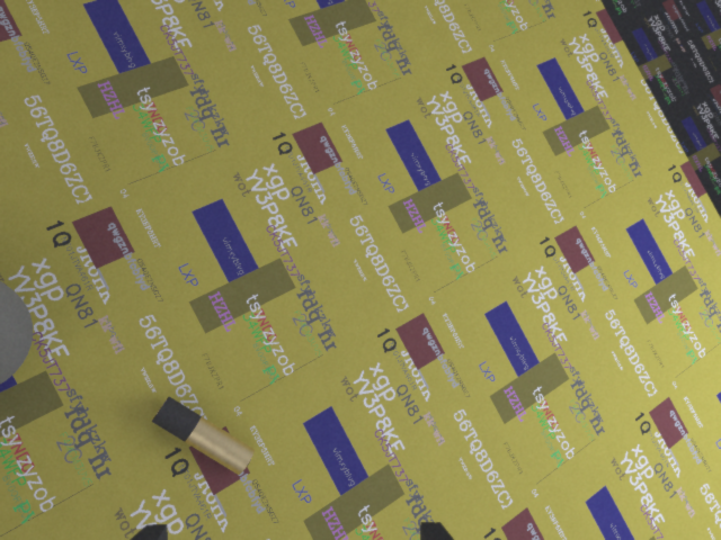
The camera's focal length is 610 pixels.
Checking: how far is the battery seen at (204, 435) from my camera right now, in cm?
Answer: About 38.2 cm.
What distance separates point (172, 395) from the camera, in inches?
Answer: I'd estimate 15.7 in.
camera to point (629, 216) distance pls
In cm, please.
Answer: Roughly 54.4 cm from the viewpoint.
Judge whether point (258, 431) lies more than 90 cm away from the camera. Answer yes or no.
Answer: no
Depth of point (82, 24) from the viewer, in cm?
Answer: Roughly 42.7 cm from the viewpoint.
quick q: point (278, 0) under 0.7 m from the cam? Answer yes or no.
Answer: yes
